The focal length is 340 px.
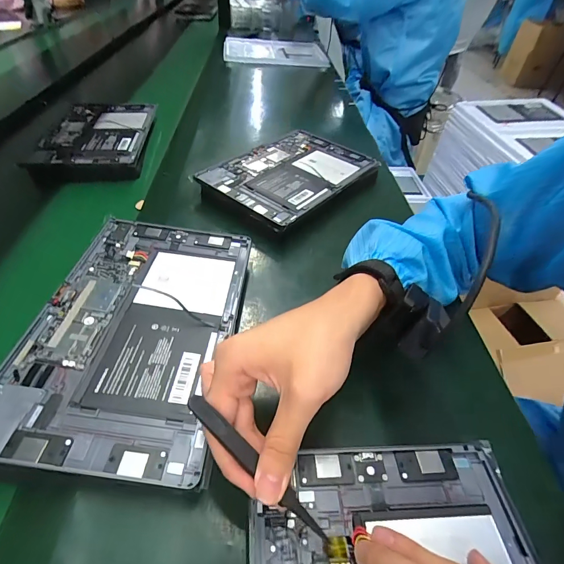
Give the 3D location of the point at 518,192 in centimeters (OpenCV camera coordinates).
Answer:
(19.5, -7.4, 28.8)

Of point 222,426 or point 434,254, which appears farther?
point 434,254

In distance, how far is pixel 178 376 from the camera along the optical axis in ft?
0.884

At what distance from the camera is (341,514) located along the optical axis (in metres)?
0.220

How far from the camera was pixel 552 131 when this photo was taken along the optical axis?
2.483 ft

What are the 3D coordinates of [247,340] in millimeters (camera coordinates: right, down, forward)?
(-21, 35, 206)

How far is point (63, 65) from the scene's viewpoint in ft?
4.357

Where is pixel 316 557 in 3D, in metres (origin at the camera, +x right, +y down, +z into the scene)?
(0.020, 0.160, 0.204)

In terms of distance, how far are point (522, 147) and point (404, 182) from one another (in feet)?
0.897

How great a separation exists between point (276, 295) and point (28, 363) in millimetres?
227

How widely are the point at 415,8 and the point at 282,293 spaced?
2.905 ft

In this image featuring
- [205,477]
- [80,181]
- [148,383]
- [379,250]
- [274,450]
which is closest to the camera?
[274,450]

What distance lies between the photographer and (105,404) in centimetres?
24.7

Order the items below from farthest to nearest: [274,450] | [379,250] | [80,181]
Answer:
1. [80,181]
2. [379,250]
3. [274,450]

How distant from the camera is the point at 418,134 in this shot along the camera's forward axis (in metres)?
1.145

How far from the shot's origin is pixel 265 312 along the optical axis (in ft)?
1.165

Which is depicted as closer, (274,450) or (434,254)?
(274,450)

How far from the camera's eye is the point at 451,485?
23.9 cm

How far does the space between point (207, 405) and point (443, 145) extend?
0.957 m

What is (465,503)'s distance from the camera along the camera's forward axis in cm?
23.2

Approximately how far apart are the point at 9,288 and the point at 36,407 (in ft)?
1.310

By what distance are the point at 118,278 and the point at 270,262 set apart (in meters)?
0.162

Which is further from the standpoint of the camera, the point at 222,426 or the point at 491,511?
the point at 491,511
